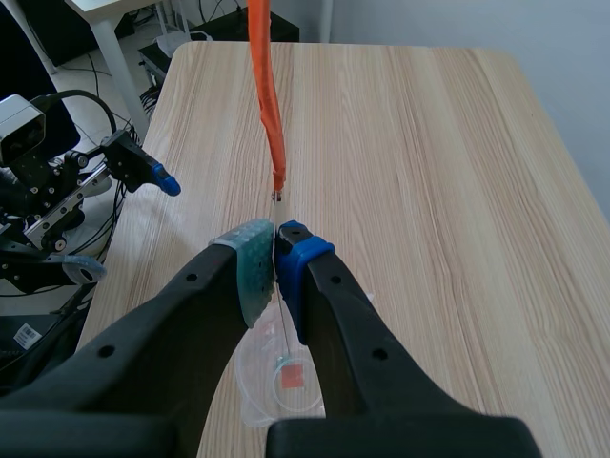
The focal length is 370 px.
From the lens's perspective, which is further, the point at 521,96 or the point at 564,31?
the point at 564,31

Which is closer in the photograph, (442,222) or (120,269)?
(120,269)

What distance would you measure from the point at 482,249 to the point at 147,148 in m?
0.451

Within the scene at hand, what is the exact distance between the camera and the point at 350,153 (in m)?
0.514

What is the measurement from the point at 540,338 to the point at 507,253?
0.099 metres

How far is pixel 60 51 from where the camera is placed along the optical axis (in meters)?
1.818

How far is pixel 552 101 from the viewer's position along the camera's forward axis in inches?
31.27

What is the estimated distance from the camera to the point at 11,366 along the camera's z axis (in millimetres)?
518

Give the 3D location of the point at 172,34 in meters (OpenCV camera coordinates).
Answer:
(-0.420, -0.580, 1.114)

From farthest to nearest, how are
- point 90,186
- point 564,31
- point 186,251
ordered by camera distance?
point 564,31 → point 186,251 → point 90,186

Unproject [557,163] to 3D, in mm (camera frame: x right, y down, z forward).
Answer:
(341, -88, 511)

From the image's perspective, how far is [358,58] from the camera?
25.19 inches

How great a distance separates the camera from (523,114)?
0.567 metres

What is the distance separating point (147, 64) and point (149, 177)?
863mm

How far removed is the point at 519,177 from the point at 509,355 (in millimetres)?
248

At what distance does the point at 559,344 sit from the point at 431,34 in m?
0.939

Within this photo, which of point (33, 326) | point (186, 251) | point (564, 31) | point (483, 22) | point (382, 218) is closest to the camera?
point (186, 251)

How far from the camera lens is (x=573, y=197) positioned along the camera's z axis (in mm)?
478

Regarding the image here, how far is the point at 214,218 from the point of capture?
1.468 ft

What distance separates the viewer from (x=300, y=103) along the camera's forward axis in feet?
1.866

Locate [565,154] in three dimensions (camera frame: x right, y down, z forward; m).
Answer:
(0.360, -0.103, 0.522)

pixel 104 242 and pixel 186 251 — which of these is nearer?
pixel 186 251

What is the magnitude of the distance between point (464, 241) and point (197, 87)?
45.5cm
